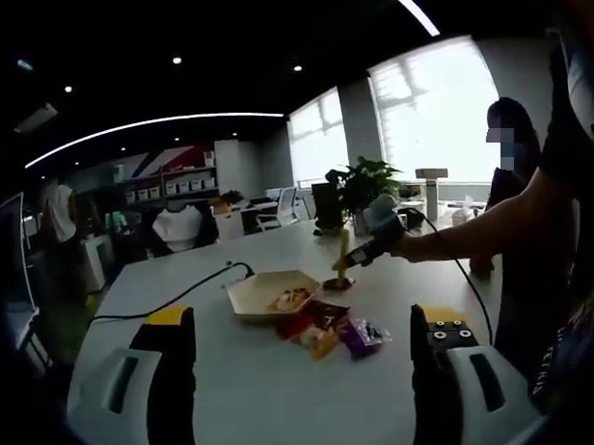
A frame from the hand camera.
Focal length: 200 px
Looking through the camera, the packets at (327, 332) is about 29.5 cm away.
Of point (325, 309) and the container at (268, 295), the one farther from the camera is the container at (268, 295).
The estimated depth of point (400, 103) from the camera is 197.1 cm.
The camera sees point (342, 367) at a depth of 22.5 cm.
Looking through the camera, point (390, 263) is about 54.2 cm away.
